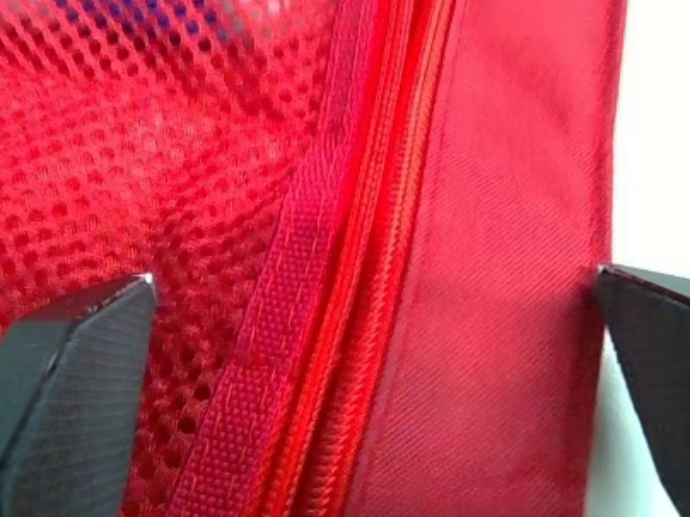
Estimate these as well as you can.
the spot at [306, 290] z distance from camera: 0.098 m
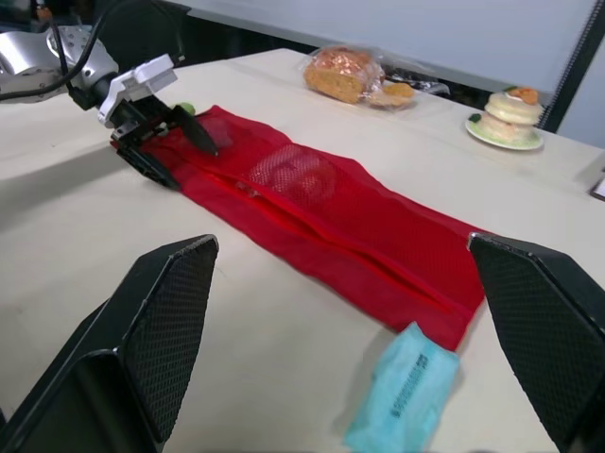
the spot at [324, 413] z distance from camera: 0.232 m
